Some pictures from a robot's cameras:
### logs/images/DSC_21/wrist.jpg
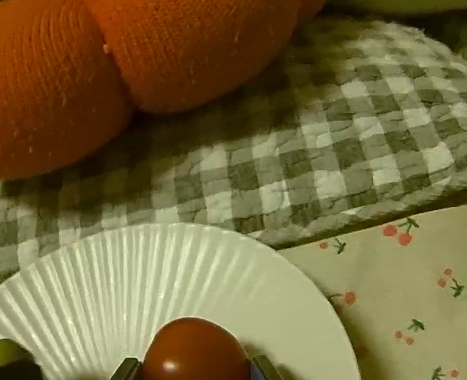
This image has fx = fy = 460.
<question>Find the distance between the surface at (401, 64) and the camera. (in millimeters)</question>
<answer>294 mm.</answer>
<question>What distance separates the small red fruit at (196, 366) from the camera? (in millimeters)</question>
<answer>123 mm.</answer>
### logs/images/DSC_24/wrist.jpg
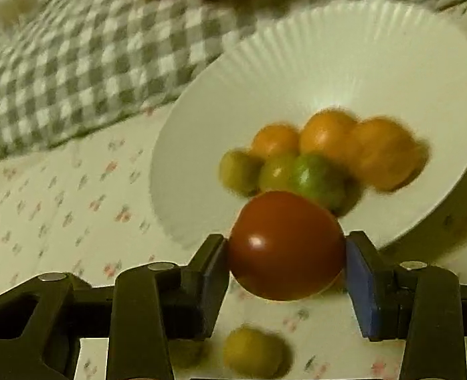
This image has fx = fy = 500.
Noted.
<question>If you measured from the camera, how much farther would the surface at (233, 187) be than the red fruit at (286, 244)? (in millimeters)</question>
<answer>167 mm.</answer>
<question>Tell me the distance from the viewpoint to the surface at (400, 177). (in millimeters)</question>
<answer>239 mm.</answer>
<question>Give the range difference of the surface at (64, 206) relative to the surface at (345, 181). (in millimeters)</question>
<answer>161 mm.</answer>
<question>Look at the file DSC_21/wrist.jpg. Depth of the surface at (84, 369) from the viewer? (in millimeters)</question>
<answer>205 mm.</answer>
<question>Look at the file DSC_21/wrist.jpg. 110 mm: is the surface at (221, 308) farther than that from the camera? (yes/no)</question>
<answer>Yes.</answer>
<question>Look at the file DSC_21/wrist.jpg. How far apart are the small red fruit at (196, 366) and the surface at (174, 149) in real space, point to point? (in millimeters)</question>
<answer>173 mm.</answer>
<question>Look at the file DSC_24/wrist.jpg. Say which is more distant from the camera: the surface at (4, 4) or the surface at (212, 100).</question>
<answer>The surface at (4, 4).</answer>
